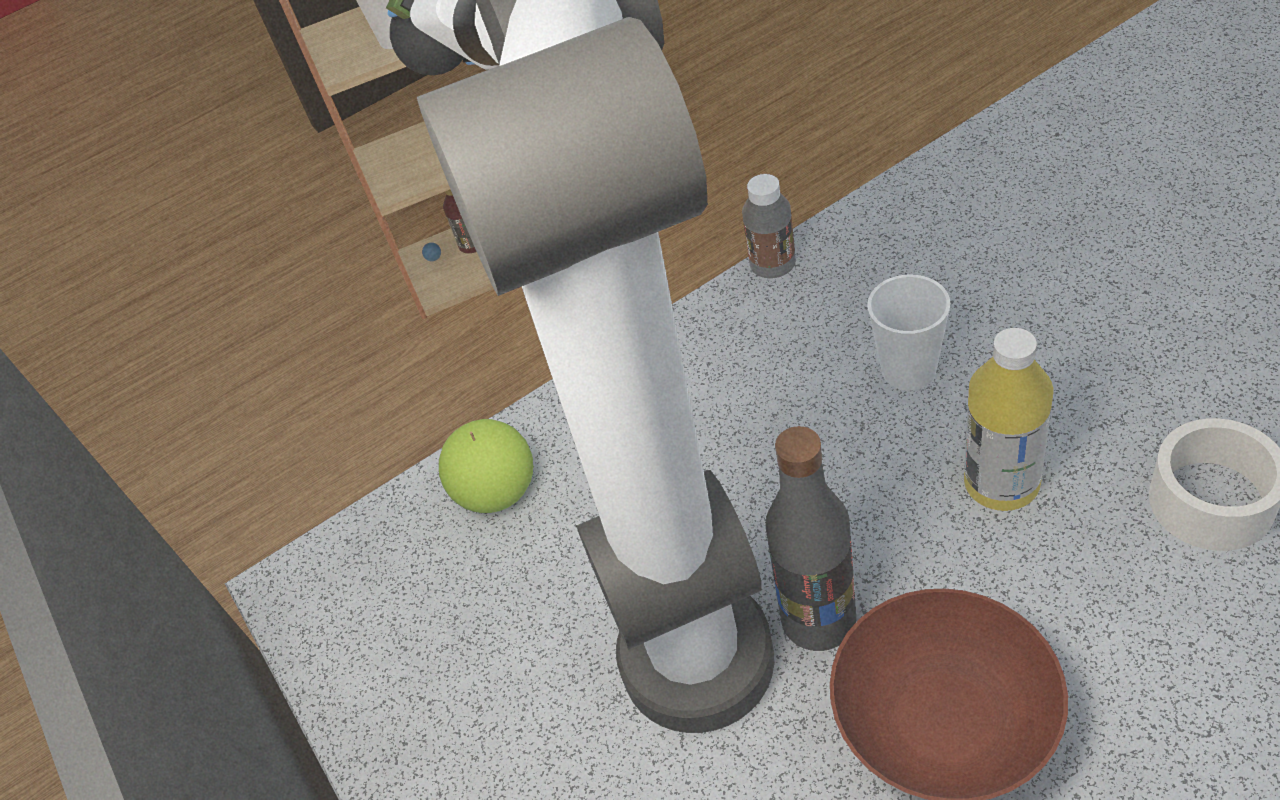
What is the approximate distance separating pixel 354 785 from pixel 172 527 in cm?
145.4

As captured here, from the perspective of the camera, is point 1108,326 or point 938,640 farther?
point 1108,326

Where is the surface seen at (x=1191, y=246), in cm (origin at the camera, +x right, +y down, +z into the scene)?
(52.2, -14.5, 116.1)

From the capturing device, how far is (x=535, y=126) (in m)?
0.502

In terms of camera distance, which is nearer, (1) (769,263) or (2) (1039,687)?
(2) (1039,687)

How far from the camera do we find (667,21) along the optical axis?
3.018 metres

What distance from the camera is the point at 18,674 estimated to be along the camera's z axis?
2.112 meters

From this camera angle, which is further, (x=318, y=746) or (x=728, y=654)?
(x=318, y=746)

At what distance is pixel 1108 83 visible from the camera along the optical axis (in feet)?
4.352

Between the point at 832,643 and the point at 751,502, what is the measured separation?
0.512 feet

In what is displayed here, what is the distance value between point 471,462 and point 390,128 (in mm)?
2061

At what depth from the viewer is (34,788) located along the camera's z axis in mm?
1966

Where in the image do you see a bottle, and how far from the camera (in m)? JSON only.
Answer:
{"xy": [1007, 424], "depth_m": 0.927}

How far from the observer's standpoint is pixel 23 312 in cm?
273.1

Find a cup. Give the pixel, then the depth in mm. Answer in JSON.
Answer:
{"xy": [909, 312], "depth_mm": 1104}

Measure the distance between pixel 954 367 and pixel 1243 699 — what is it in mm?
370

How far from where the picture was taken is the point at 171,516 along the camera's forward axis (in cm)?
227.9

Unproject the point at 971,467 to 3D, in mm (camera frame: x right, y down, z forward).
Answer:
(270, 55, 999)

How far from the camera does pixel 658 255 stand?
0.590m
